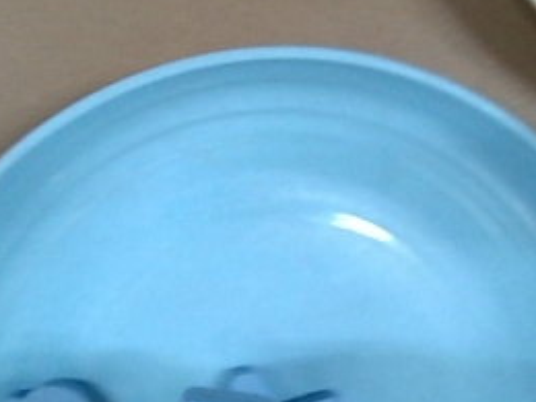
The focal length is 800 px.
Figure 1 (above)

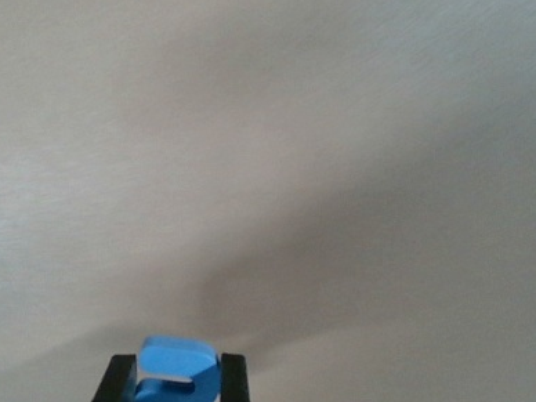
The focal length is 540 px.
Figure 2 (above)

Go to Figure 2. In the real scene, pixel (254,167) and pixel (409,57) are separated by 6.6 centimeters, point to point.
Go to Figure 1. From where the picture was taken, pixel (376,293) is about 21.4 centimeters away.
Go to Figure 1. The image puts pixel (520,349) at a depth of 21.8 centimeters.
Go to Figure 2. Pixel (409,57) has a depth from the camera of 19.2 centimeters.
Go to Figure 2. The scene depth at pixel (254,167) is 19.1 centimeters.
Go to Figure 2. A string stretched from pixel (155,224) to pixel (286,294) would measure 5.4 centimeters.
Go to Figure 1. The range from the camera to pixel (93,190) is 19.8 centimeters.
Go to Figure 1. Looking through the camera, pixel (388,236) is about 21.3 centimeters away.
